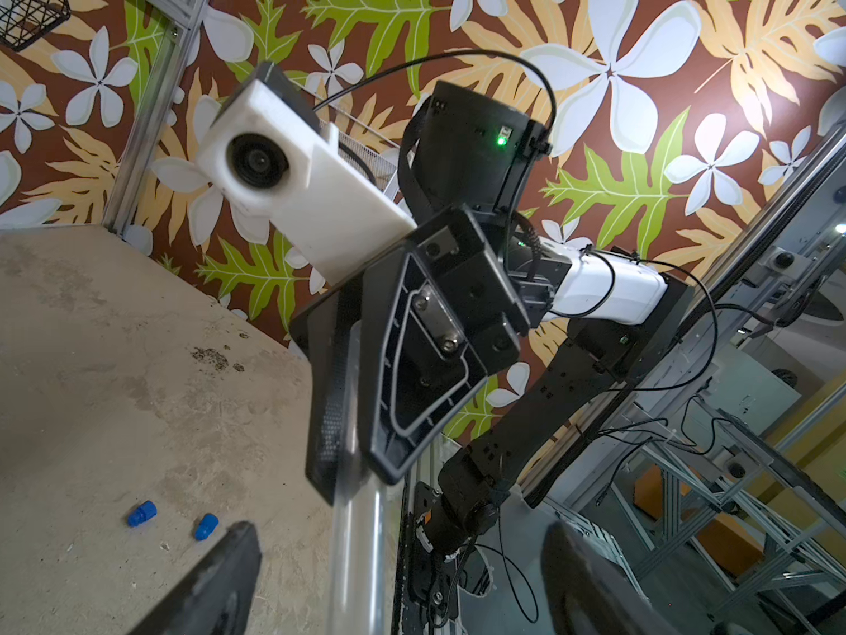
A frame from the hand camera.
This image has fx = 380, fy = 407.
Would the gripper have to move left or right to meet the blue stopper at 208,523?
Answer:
I'm going with left.
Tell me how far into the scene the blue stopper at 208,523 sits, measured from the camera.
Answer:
Maybe 15.0 in.
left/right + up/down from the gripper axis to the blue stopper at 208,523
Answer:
Go 7.7 in to the left and 9.7 in down.
